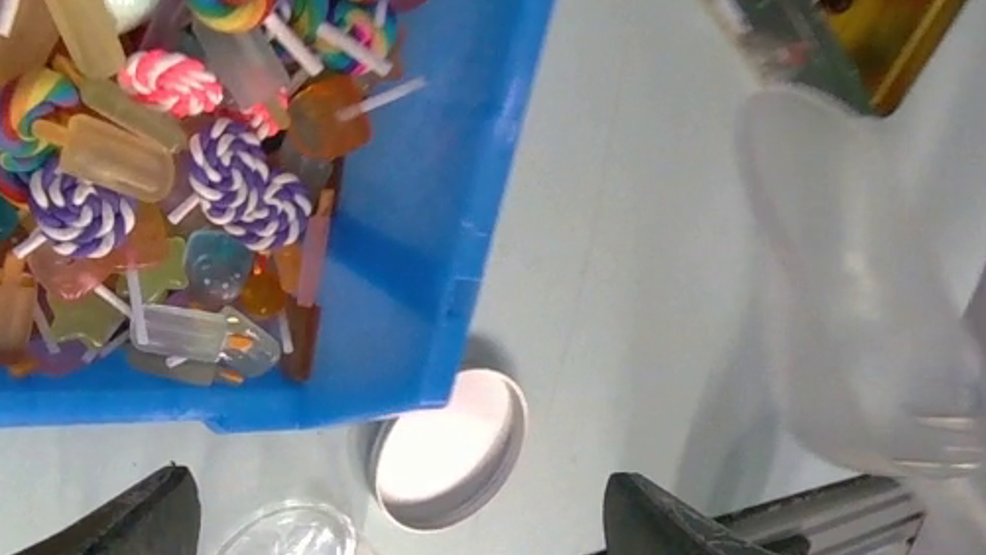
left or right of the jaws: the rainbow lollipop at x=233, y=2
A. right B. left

B. left

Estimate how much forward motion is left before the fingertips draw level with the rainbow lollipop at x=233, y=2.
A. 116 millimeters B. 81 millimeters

A. 116 millimeters

